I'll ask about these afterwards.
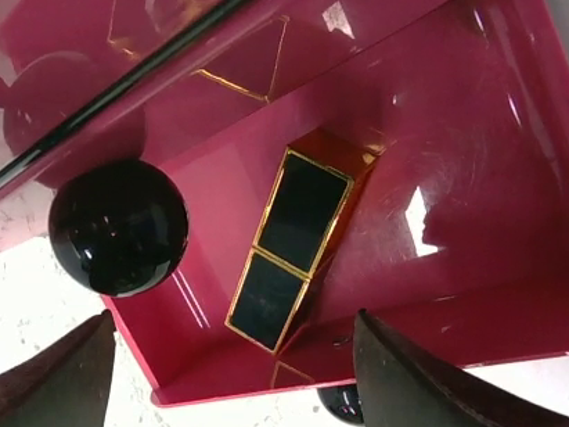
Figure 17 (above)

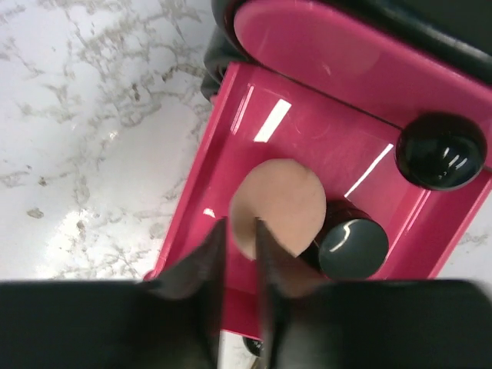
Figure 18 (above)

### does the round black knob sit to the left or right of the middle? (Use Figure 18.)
right

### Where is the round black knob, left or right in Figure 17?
left

